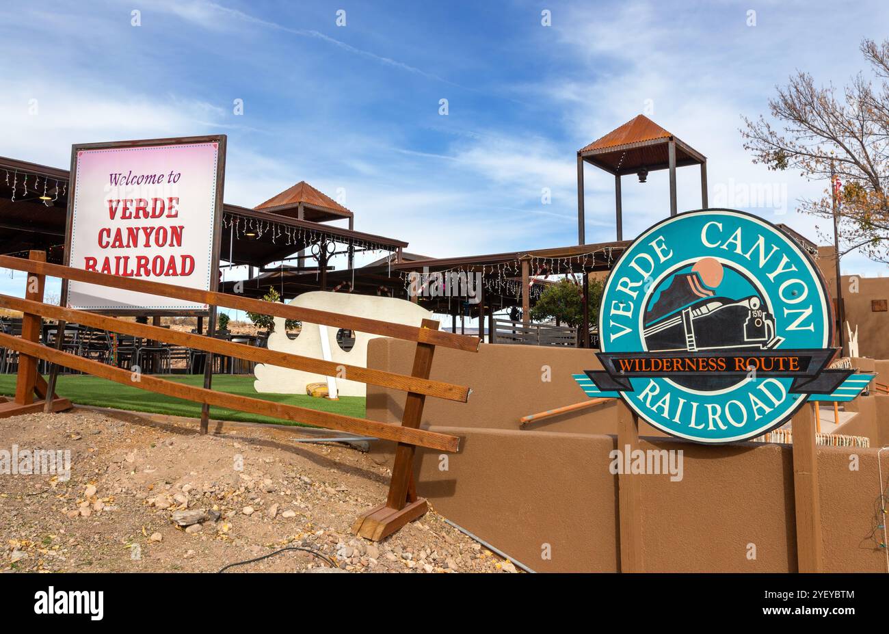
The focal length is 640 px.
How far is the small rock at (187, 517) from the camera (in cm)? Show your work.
Edges: (170, 519), (208, 517)
Physical size ≈ 25.7 cm
Apparent size = √((208 − 170)² + (519 − 517)²) = 38 px
Depth = focal length × physical size / apparent size = 640 × 25.7 / 38 = 432.8 cm
